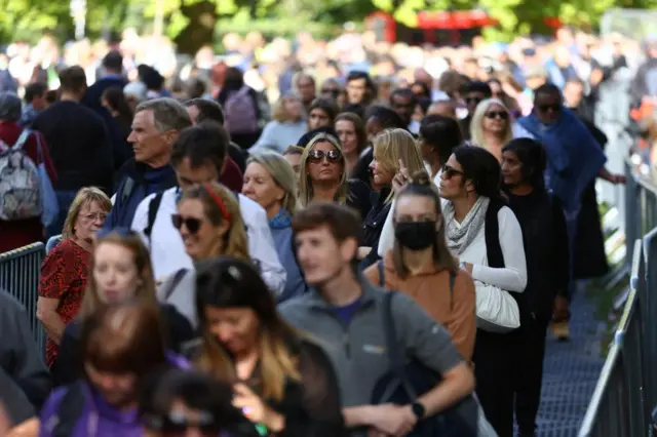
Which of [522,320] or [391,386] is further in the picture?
[522,320]

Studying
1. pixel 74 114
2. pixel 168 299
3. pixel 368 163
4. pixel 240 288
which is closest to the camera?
pixel 240 288

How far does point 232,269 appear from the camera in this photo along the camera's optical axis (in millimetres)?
10727

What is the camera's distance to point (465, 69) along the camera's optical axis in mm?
51500

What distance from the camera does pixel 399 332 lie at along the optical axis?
11898 mm

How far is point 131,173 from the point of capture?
57.7 ft

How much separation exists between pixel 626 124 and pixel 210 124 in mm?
34608

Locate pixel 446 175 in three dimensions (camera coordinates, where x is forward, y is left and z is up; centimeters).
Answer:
(1772, -57, 21)

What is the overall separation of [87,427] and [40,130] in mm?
20461

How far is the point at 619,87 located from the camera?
187ft

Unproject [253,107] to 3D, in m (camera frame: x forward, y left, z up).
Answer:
(40.66, 0.84, 1.25)

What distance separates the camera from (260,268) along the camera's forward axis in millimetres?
15094

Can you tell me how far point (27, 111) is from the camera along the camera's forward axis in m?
37.4

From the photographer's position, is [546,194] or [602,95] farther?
[602,95]

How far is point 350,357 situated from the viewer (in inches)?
468

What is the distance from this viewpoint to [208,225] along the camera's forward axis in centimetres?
1339

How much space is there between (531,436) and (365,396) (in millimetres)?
9727

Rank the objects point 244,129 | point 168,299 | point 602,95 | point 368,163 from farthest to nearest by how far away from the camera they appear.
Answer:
point 602,95 > point 244,129 > point 368,163 > point 168,299

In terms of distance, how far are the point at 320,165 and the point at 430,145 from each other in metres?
2.10

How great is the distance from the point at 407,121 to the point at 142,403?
23132 millimetres

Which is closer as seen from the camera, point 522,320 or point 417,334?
point 417,334

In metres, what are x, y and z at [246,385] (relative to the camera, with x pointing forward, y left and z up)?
(10.59, 0.24, -0.49)

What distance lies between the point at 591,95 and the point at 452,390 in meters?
42.6
